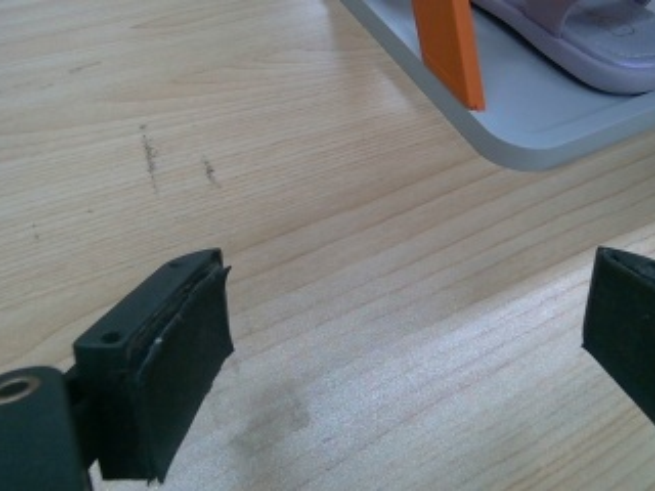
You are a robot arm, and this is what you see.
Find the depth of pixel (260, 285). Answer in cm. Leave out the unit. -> 14.8
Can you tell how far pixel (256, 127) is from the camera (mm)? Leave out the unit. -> 190
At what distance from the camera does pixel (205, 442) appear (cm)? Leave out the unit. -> 12.2
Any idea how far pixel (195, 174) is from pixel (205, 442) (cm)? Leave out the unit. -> 9.9
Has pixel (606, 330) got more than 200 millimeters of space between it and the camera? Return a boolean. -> False
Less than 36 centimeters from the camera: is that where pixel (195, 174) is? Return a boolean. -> True
